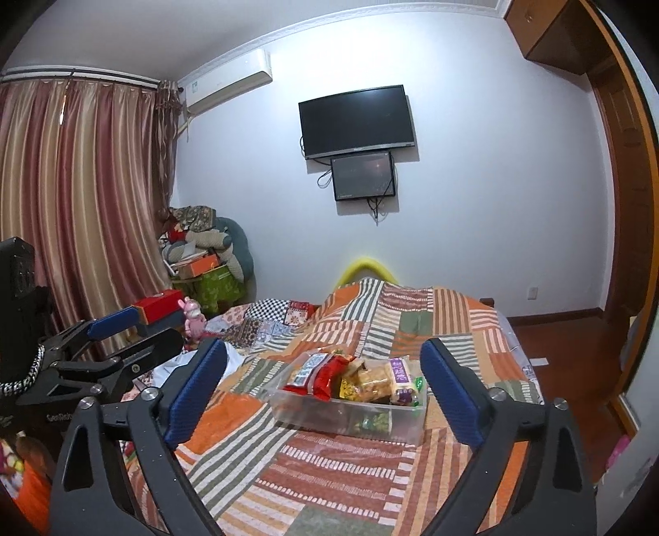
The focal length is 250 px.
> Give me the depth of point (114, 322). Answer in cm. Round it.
Depth: 17 cm.
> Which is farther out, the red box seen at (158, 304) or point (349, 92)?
Farther: point (349, 92)
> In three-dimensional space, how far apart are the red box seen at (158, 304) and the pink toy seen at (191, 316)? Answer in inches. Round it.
Looks like 7 in.
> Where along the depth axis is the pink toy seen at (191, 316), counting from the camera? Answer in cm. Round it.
It's about 113 cm away.
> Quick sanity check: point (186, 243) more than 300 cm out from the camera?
no
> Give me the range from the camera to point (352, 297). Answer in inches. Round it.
37 in, roughly.
